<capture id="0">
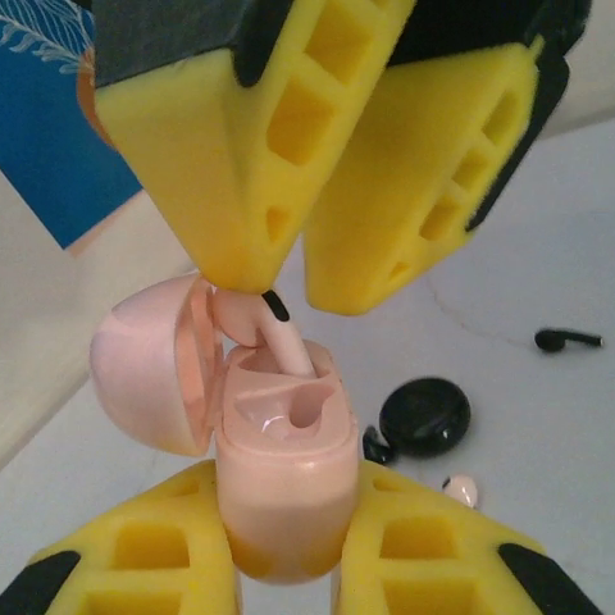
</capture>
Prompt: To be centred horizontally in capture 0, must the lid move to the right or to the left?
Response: Right.

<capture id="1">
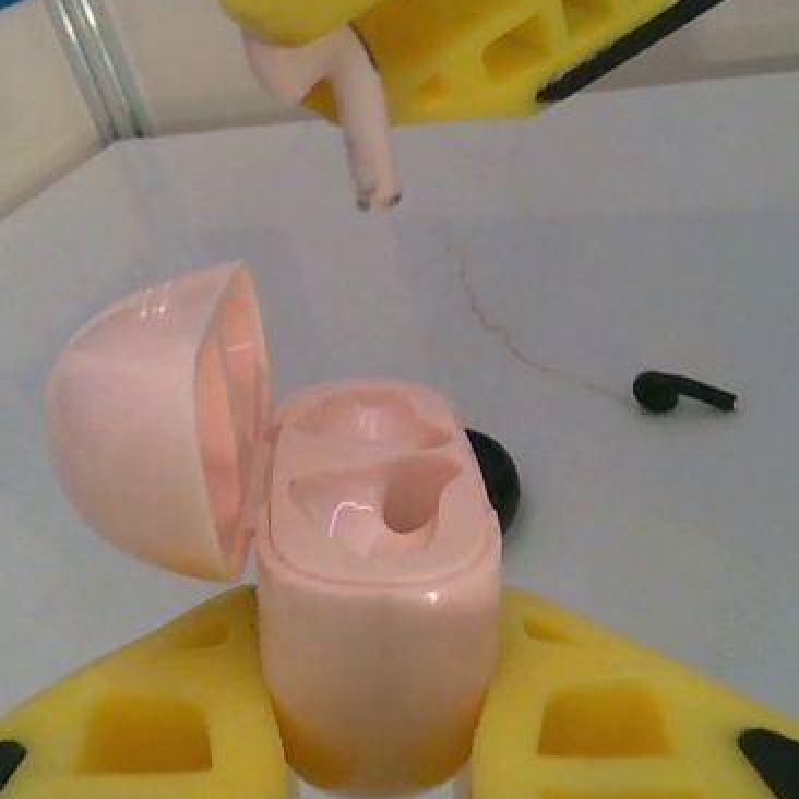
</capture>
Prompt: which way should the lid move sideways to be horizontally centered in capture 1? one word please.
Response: Right.

